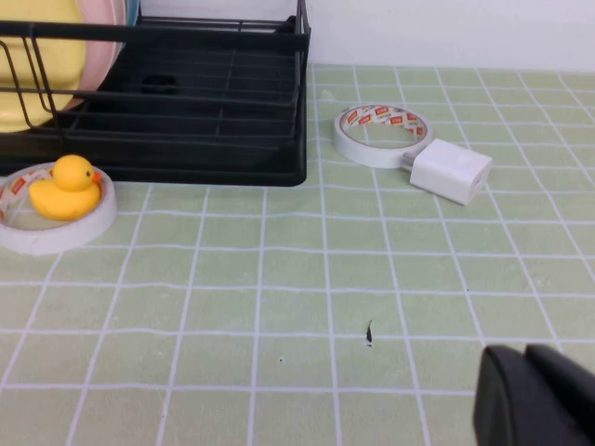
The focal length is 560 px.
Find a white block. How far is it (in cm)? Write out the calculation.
Pixel: (451, 171)
Endpoints: (416, 157), (482, 183)
Span in the image = sqrt((482 - 416)**2 + (183 - 157)**2) = 71 px
Physical span ~ 6.3 cm
Depth = focal length * physical span / span in the image = 560 * 6.3 / 71 = 49.7 cm
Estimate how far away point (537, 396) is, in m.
0.094
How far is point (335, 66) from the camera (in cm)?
69.0
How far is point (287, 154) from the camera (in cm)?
48.3
